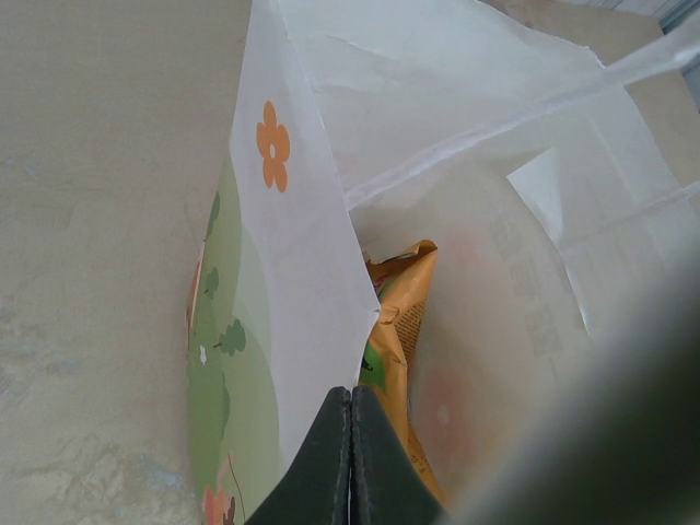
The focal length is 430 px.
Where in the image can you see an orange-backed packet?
(405, 317)

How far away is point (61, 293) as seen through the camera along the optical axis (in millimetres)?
299

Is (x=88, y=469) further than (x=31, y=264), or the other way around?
(x=31, y=264)

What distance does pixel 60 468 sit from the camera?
0.270 meters

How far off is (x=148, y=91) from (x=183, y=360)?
0.760 ft

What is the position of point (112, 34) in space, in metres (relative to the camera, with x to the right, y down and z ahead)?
(-0.205, -0.198, 0.371)

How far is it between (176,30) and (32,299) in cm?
26.8

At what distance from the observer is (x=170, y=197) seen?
34.4 cm

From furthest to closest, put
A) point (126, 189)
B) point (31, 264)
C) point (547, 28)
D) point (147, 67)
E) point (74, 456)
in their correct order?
point (547, 28) → point (147, 67) → point (126, 189) → point (31, 264) → point (74, 456)

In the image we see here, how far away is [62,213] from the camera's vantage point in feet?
1.032

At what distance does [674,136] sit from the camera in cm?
59.9

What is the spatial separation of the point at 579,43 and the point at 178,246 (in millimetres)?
603

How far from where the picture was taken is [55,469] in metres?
0.269

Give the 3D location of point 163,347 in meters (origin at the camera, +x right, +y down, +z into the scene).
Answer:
(-0.133, 0.064, 0.310)

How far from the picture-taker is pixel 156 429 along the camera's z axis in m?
0.294

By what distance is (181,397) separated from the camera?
11.98 inches

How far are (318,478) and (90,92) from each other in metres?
0.395

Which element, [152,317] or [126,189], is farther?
[126,189]
